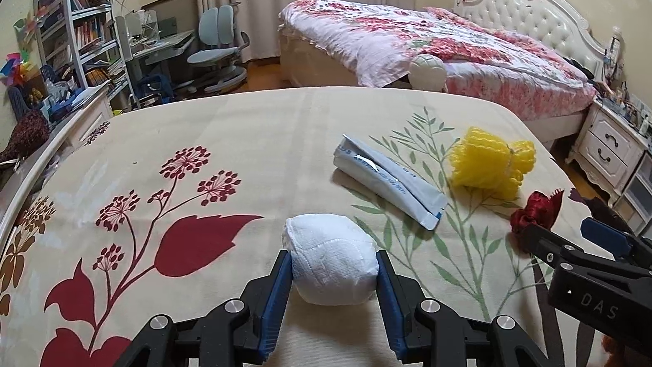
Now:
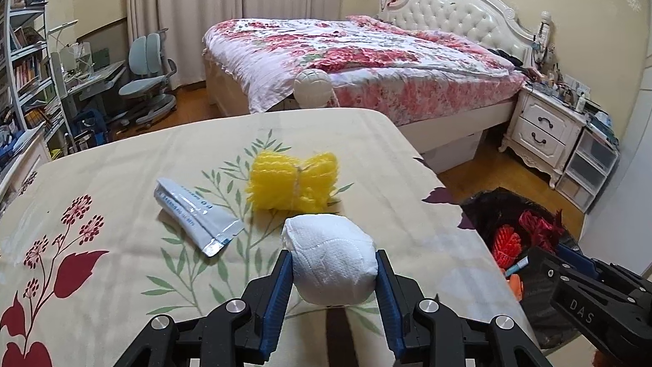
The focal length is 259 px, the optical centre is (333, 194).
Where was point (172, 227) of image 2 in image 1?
[361, 193]
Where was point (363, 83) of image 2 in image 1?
[468, 77]
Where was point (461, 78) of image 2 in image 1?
[545, 85]
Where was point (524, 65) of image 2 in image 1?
[595, 79]
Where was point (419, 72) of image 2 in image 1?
[513, 73]
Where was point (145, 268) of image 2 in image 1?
hidden
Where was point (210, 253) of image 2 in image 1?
[428, 226]
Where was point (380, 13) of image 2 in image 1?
[455, 7]
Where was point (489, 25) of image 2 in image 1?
[563, 33]
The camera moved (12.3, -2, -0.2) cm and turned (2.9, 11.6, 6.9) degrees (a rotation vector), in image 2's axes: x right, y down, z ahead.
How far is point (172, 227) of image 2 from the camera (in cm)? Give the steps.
In image 1: (361, 193)
Lens distortion: too large to triangulate
Estimated depth ≈ 19.4 cm
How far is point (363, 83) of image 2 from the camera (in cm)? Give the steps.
In image 1: (468, 77)
Lens distortion: too large to triangulate
Estimated depth ≈ 66.3 cm
